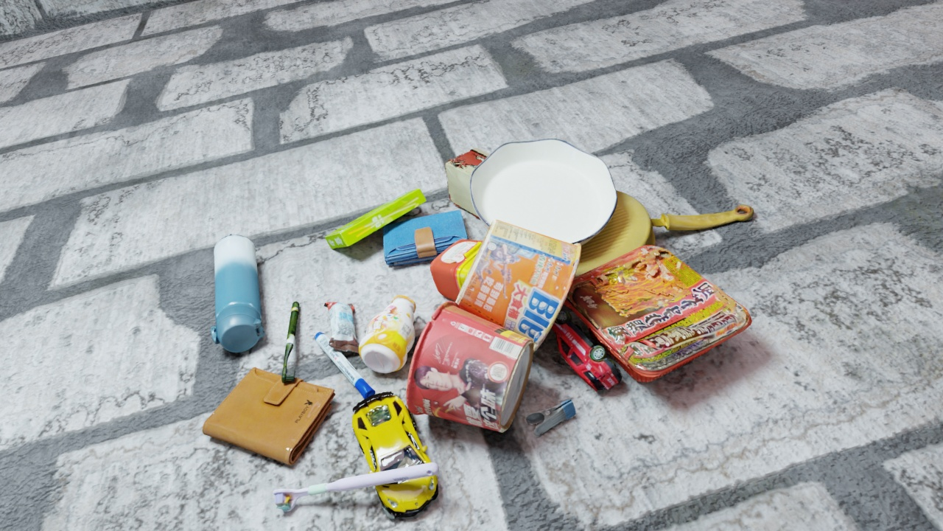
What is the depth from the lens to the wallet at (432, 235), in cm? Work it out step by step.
Opposite edges: (383, 247), (466, 230)
Physical size across the line of sight ≈ 13.3 cm
Size in the image = √((466 - 383)² + (247 - 230)²) = 85 px
Focal length ≈ 680 px
Distance = focal length · physical size / size in the image = 680 · 13.3 / 85 = 106.4 cm
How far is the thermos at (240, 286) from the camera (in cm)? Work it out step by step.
Opposite edges: (237, 235), (237, 353)
Physical size across the line of sight ≈ 17.4 cm
Size in the image = 353 - 235 = 118 px
Distance = focal length · physical size / size in the image = 680 · 17.4 / 118 = 100.3 cm
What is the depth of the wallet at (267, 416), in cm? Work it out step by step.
Opposite edges: (202, 431), (333, 390)
Physical size across the line of sight ≈ 16.8 cm
Size in the image = √((333 - 202)² + (431 - 390)²) = 137 px
Distance = focal length · physical size / size in the image = 680 · 16.8 / 137 = 83.4 cm
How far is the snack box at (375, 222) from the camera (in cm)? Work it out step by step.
Opposite edges: (329, 245), (423, 194)
Physical size across the line of sight ≈ 17.4 cm
Size in the image = √((423 - 329)² + (245 - 194)²) = 107 px
Distance = focal length · physical size / size in the image = 680 · 17.4 / 107 = 110.6 cm
